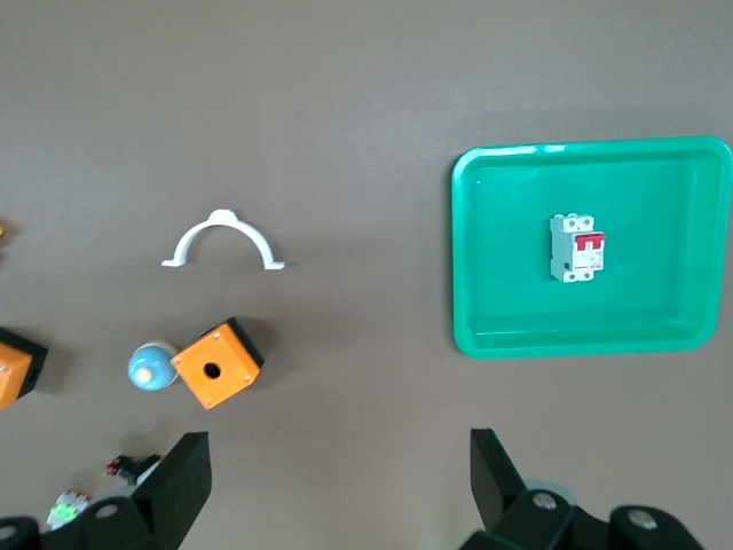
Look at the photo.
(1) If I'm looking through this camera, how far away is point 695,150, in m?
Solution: 0.520
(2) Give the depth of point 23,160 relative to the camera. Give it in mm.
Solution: 551
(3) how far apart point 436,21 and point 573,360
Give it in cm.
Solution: 46.4
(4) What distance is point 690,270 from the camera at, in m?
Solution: 0.564
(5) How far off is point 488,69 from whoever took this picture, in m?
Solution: 0.526
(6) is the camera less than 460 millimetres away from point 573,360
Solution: no
